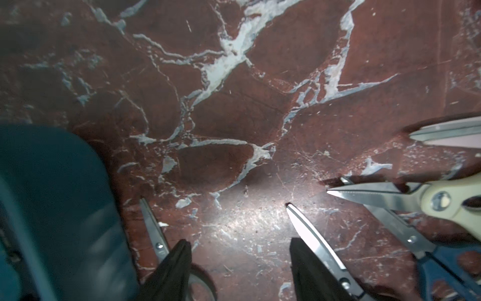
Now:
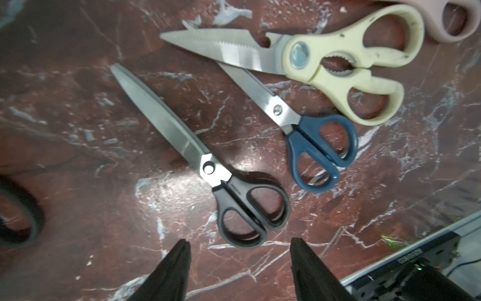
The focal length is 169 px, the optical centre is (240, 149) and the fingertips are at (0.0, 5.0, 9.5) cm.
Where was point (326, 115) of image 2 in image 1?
[464, 246]
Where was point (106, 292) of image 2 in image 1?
out of view
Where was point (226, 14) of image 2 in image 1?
[372, 168]
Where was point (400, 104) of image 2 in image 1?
out of view
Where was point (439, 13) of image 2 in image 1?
out of view
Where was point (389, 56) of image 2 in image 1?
out of view
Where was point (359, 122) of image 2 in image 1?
out of view
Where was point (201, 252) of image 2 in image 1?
out of view
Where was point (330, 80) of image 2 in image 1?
[470, 218]
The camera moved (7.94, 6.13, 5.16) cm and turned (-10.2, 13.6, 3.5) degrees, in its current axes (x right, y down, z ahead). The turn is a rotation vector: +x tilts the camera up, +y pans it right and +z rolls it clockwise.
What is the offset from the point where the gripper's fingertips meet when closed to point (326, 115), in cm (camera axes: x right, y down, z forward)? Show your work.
In image 1: (464, 246)
Lens distortion: small, but non-square pixels can throw off triangulation
Depth ≈ 13.8 cm
Right of the camera ≈ 7.1 cm
Down from the camera ≈ -2.6 cm
From the fingertips = (right, down, depth) − fingertips = (7.1, -2.6, 13.8) − (0.0, 5.0, 9.5) = (7.1, -7.6, 4.3) cm
If I closed now, would that point be between the fingertips? no
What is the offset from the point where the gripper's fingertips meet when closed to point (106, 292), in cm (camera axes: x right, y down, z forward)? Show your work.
In image 1: out of view, so can't triangulate
Depth ≈ 14.3 cm
Right of the camera ≈ -11.4 cm
Down from the camera ≈ 11.4 cm
From the fingertips = (right, down, depth) − fingertips = (-11.4, 11.4, 14.3) − (0.0, 5.0, 9.5) = (-11.4, 6.4, 4.8) cm
If I closed now, would that point be between the fingertips? no
